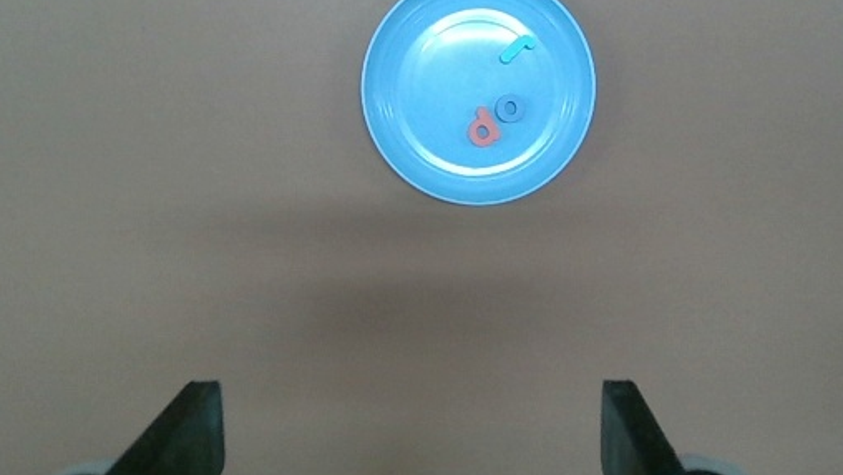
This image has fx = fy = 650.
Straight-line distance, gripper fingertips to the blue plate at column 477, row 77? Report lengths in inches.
I estimate 16.4 inches.

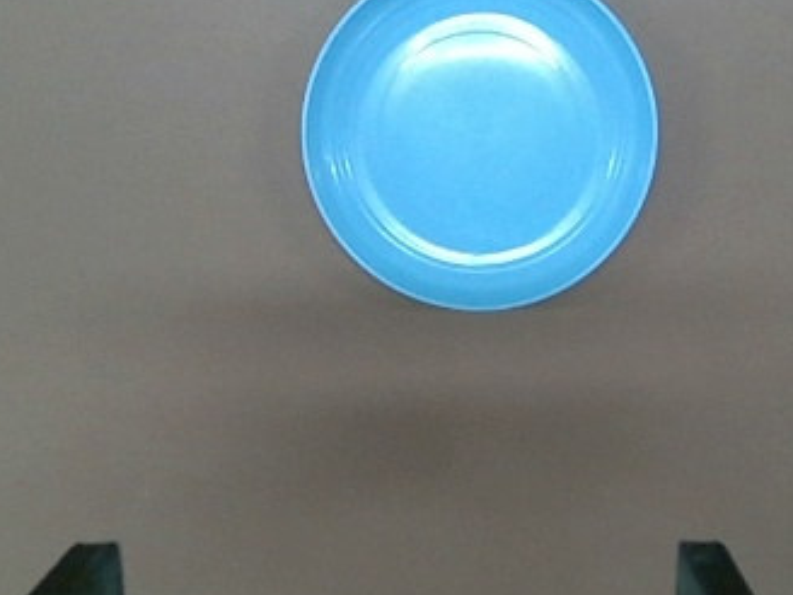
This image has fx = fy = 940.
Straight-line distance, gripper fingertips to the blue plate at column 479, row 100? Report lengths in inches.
I estimate 15.5 inches.

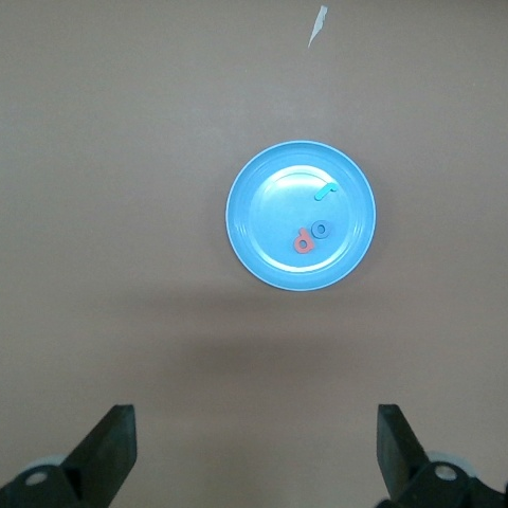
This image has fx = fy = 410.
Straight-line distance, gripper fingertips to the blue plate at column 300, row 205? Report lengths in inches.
I estimate 16.4 inches.

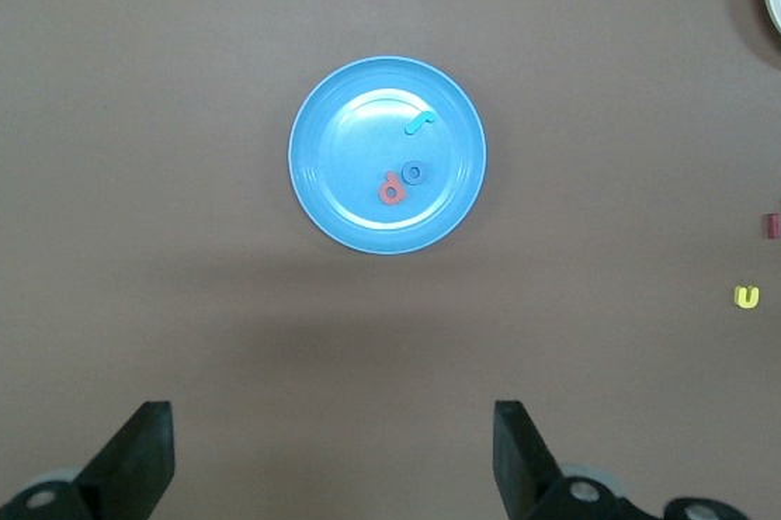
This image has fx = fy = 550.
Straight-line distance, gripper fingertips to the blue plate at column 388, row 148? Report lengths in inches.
I estimate 16.5 inches.

